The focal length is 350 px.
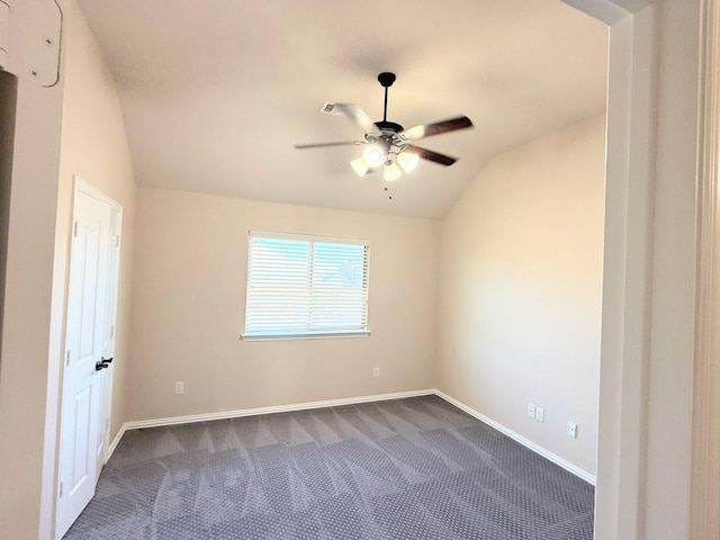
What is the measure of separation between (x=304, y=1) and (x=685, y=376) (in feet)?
7.20

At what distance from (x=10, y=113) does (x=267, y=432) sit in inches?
146

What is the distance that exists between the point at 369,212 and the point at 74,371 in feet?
10.9

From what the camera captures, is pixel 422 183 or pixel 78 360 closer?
pixel 78 360

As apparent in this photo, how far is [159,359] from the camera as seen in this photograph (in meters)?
3.62

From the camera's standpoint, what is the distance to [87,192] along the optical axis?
2.22 metres

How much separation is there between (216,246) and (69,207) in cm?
187

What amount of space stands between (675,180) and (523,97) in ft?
8.11

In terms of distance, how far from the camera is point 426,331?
489 cm

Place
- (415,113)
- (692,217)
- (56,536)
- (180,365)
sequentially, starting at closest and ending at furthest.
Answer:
(692,217) < (56,536) < (415,113) < (180,365)

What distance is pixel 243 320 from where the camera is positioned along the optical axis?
3957mm

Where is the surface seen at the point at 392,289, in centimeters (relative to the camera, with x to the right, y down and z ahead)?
(43, 26, 470)

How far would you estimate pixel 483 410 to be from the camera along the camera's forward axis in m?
4.02

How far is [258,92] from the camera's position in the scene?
2613mm

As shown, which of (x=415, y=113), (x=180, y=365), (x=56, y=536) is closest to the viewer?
(x=56, y=536)

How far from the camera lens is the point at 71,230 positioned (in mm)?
2021

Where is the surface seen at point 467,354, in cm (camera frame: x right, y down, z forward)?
(133, 105, 430)

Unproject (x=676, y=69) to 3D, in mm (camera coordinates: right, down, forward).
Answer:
(587, -372, 646)

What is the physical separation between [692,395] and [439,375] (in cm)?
442

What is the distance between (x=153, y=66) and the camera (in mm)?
2355

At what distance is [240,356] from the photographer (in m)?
3.94

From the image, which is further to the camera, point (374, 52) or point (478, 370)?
point (478, 370)

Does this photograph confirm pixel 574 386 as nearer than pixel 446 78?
No
